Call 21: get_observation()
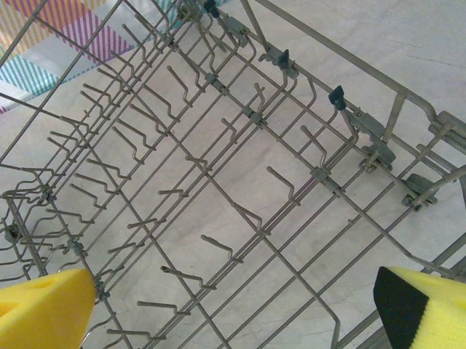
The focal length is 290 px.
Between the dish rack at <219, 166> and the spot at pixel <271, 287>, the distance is 16.3 centimetres.
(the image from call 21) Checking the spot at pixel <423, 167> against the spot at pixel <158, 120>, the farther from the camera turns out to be the spot at pixel <158, 120>.
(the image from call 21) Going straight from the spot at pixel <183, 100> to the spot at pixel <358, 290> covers 31.5 centimetres.
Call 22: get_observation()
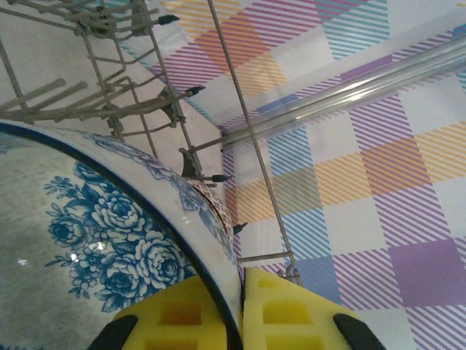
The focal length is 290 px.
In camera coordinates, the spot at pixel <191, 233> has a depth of 6.3 centimetres.
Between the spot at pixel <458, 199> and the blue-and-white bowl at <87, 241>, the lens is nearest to the blue-and-white bowl at <87, 241>.
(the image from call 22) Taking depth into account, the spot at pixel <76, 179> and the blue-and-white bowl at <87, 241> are 3.2 centimetres apart.
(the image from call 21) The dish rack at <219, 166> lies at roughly 38.3 centimetres from the camera.
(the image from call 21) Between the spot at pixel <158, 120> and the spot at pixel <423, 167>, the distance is 34.6 centimetres.
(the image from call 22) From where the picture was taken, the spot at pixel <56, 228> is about 12.2 centimetres away.
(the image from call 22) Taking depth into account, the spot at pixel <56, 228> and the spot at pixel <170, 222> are 8.9 centimetres apart.
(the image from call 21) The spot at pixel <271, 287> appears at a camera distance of 32.7 centimetres.
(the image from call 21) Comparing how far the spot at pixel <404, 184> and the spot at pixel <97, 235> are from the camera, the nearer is the spot at pixel <404, 184>.
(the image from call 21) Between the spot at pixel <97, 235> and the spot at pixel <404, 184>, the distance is 42.2 centimetres.
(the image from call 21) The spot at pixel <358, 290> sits 29.1 centimetres from the camera.
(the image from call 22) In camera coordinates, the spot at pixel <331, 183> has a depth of 53.5 centimetres.
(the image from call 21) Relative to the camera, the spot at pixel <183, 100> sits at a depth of 39.6 centimetres.
